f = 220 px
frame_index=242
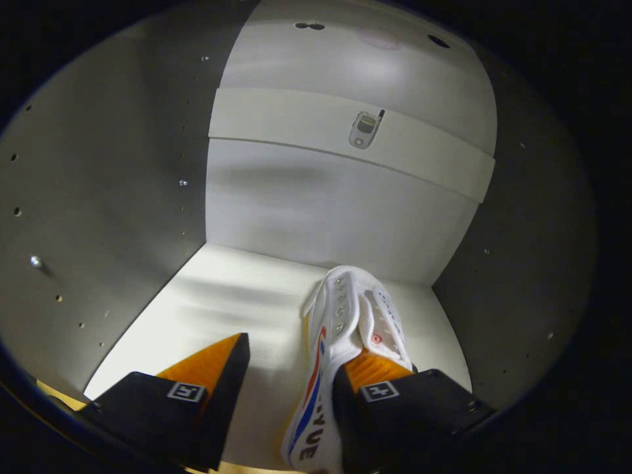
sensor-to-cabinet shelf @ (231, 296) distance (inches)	7.4
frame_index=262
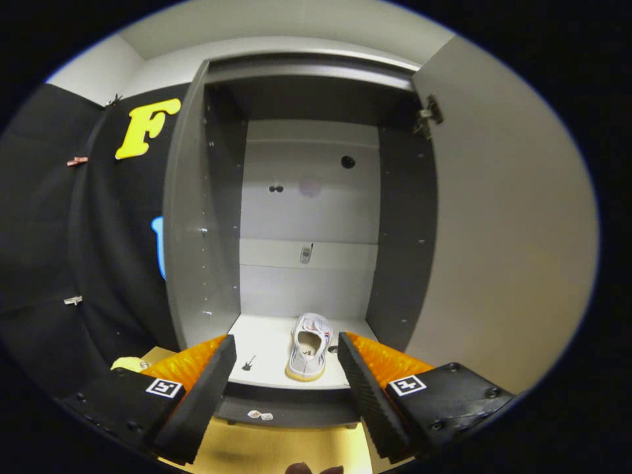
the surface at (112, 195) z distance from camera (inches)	21.2
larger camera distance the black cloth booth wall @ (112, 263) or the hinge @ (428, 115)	black cloth booth wall
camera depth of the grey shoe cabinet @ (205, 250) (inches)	12.5
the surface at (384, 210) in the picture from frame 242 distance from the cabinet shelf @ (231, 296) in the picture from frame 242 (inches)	7.4
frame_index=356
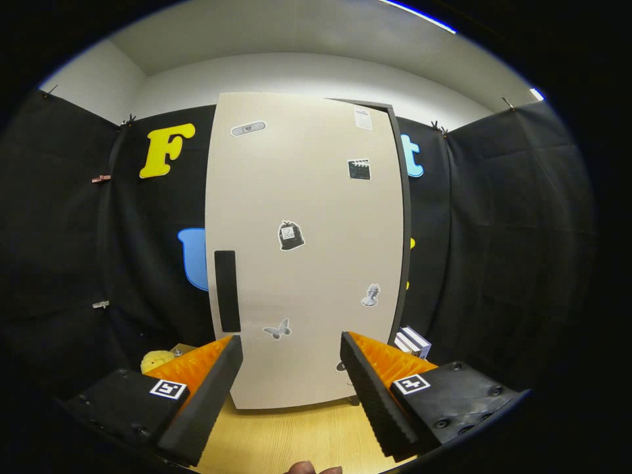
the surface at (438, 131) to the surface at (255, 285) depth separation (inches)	29.2
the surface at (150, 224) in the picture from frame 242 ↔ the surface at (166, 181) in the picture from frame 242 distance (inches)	1.8
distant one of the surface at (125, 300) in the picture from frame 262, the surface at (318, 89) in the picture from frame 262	surface at (125, 300) in the picture from frame 262
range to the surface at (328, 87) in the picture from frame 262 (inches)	13.0
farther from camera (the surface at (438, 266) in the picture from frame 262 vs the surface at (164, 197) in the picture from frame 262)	surface at (438, 266) in the picture from frame 262
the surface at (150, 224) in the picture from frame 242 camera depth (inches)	5.6
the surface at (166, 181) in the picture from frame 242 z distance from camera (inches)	5.9
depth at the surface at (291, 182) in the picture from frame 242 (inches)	8.5
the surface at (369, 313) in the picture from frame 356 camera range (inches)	14.6
